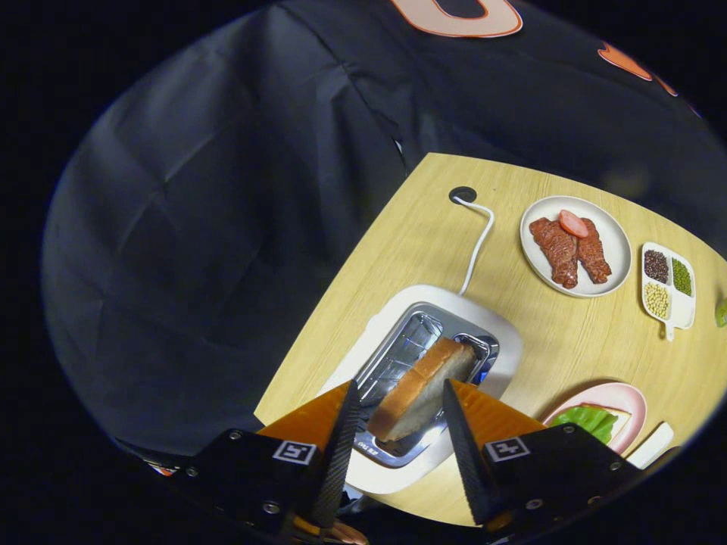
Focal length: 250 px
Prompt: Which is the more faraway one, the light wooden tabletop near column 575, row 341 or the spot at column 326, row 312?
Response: The spot at column 326, row 312 is the more distant one.

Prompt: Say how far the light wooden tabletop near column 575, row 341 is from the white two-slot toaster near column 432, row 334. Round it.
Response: They're about 10 inches apart.

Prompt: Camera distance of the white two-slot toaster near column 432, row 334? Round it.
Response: Somewhere near 7 inches.

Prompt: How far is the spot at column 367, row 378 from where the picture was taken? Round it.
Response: Estimated at 8 inches.

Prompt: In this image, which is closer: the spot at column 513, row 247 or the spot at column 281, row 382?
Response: The closer one is the spot at column 513, row 247.

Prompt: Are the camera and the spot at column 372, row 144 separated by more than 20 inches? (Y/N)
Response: Y

